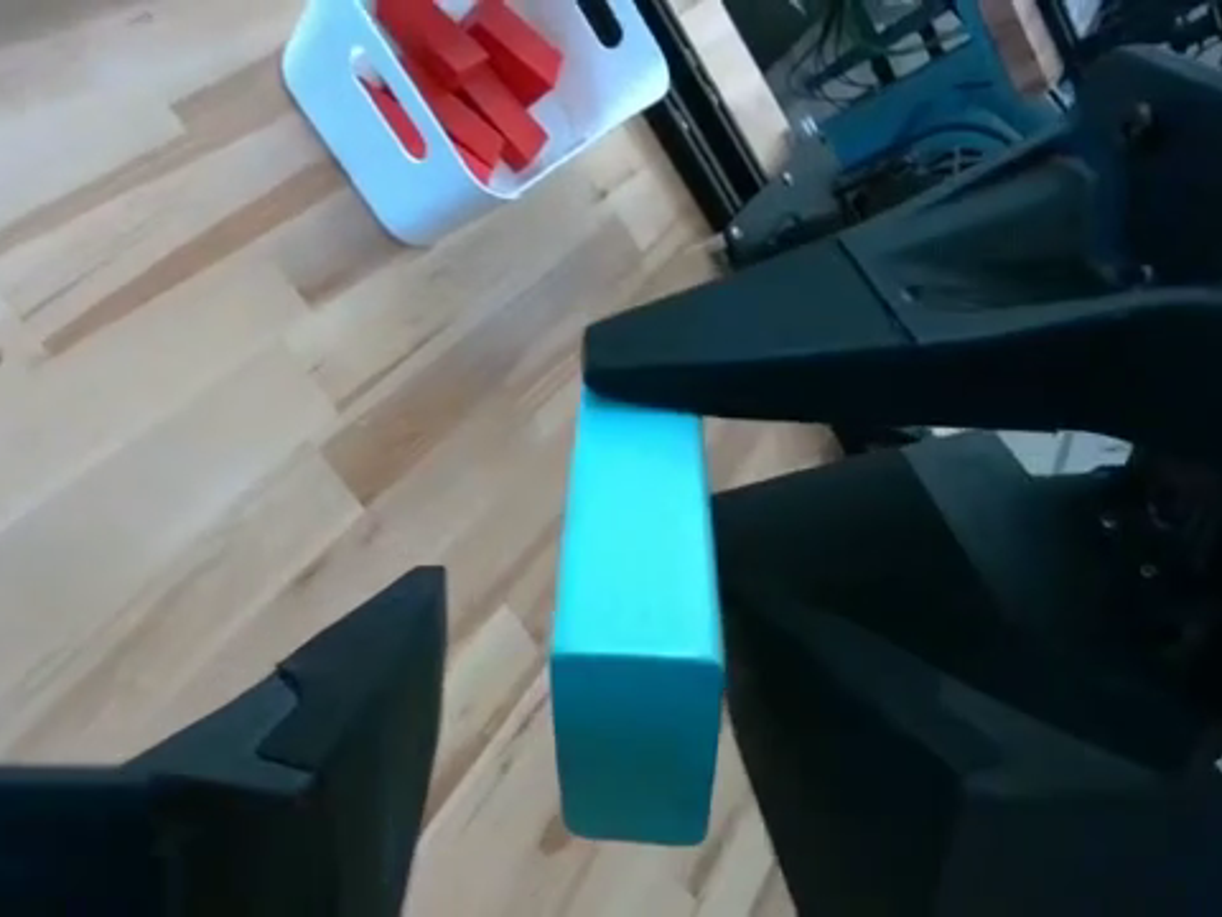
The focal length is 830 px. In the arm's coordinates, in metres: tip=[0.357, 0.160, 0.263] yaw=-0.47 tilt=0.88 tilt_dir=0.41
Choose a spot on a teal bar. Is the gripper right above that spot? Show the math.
Teal bar: at (630, 625)
Spot straight below the gripper: (117, 675)
Gap right in the picture ≈ -0.022 m, ignoring height (the point only appears right of the landing spot because of the viewpoint)
Gap up in the picture ≈ -0.006 m, ignoring height (the point only appears above the landing spot because of the viewpoint)
Picture right, in the arm's axes = (cos(yaw), sin(yaw)) = (cos(-0.47), sin(-0.47)) = (0.892, -0.453)
Picture up, in the arm's axes = (-sin(yaw), cos(yaw)) = (0.453, 0.892)
Move = gap right * picture right + gap up * picture up = -0.022 * (0.892, -0.453) + (-0.006) * (0.453, 0.892) = (-0.022, 0.005) m
New position = tip + move = (0.357, 0.160) + (-0.022, 0.005) = (0.335, 0.165) m
Length of the move = sqrt((-0.022)^2 + 0.005^2) = 0.023 m
Lined up (within 0.02 m)? 0.023 >= 0.02, so no
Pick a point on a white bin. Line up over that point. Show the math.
White bin: at (400, 166)
Spot straight below the gripper: (117, 675)
Gap right in the picture ≈ 0.089 m
Gap up in the picture ≈ 0.245 m
Picture right, in the arm's axes = (cos(yaw), sin(yaw)) = (cos(-0.47), sin(-0.47)) = (0.892, -0.453)
Picture up, in the arm's axes = (-sin(yaw), cos(yaw)) = (0.453, 0.892)
Move = gap right * picture right + gap up * picture up = 0.089 * (0.892, -0.453) + 0.245 * (0.453, 0.892) = (0.190, 0.178) m
New position = tip + move = (0.357, 0.160) + (0.190, 0.178) = (0.547, 0.338) m
Length of the move = sqrt(0.190^2 + 0.178^2) = 0.260 m
Already lined up (within 0.02 m)? 0.260 >= 0.02, so no
